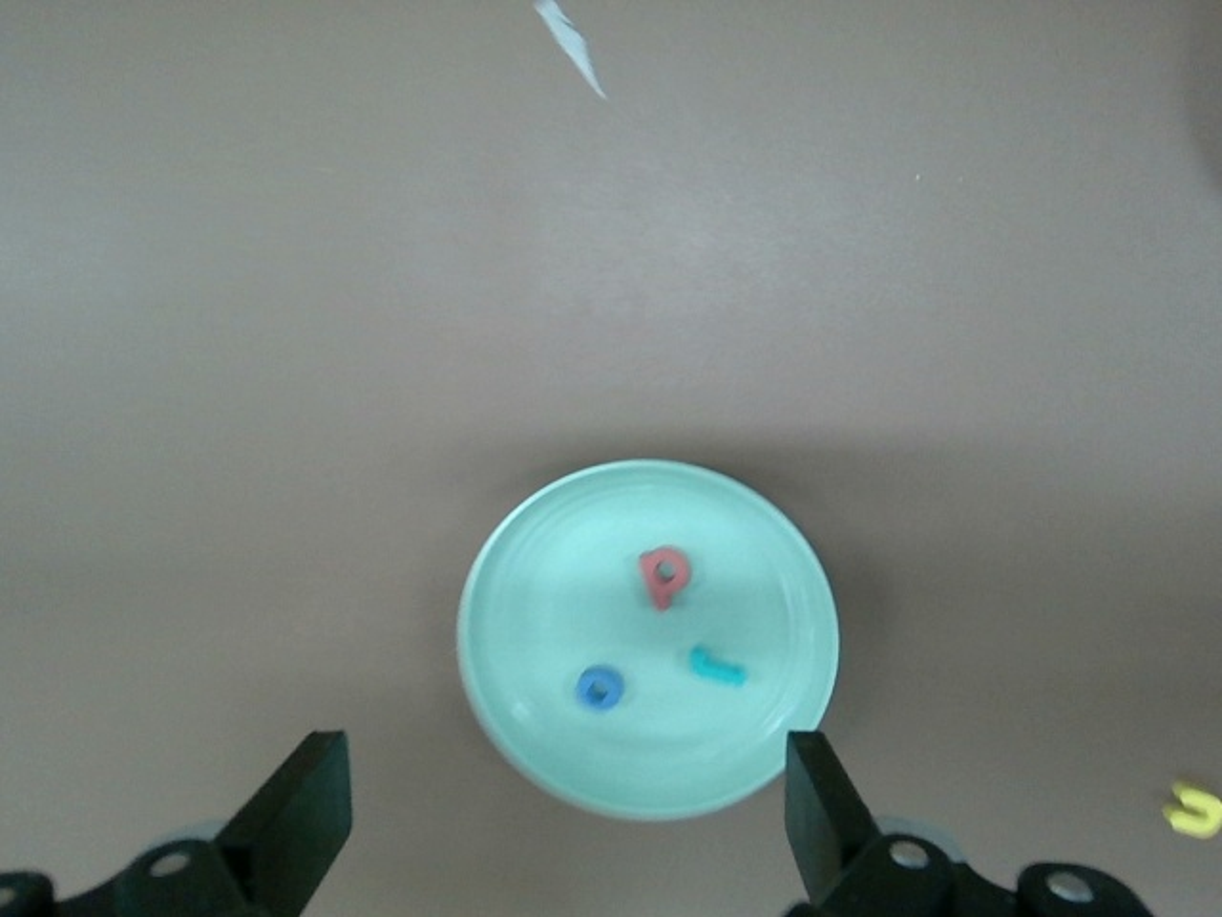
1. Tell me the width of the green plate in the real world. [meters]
Somewhere near 0.196 m.
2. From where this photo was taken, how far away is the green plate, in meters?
It's roughly 0.415 m from the lens.
